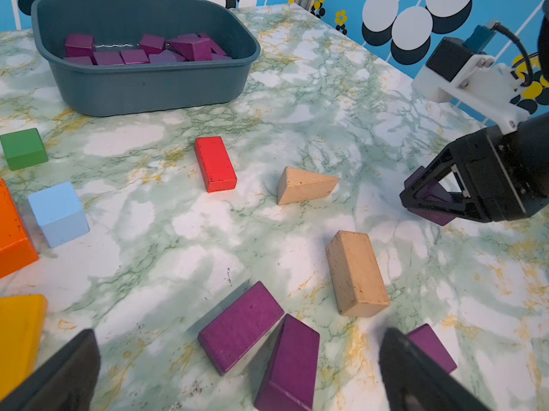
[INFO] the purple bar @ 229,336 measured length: 6.0cm
